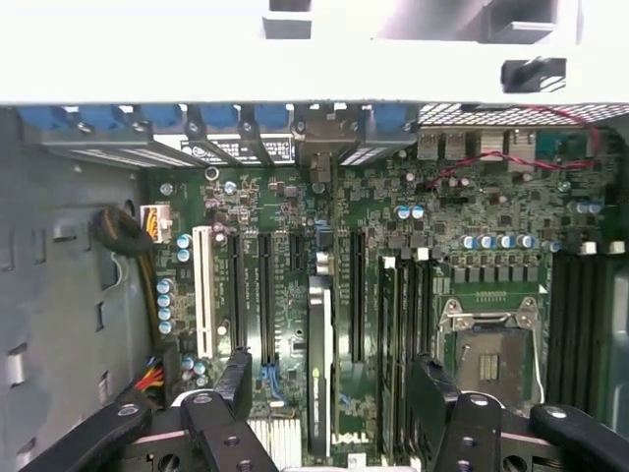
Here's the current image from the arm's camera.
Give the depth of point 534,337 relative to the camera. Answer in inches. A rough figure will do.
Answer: 11 in
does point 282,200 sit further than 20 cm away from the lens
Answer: yes
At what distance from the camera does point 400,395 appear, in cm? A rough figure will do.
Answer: 27 cm
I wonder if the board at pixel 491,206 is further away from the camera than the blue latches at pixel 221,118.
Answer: yes
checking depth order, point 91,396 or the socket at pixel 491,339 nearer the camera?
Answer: point 91,396
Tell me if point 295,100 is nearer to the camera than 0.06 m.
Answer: no
